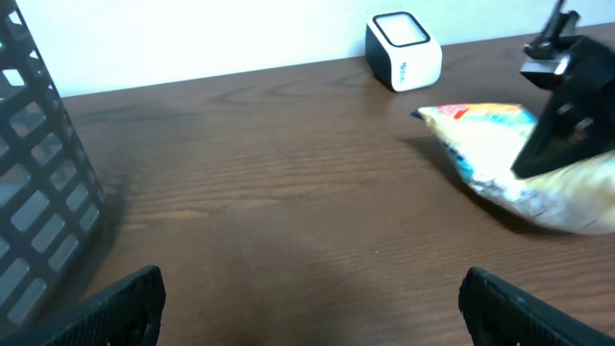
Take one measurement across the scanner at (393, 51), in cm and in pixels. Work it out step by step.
Real size ≈ 12.2 cm
Edge pixels: (365, 51), (441, 51)
Size in the image = 441 − 365 = 76 px
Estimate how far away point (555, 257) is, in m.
0.26
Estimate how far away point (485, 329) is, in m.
0.08
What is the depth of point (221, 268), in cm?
27.0
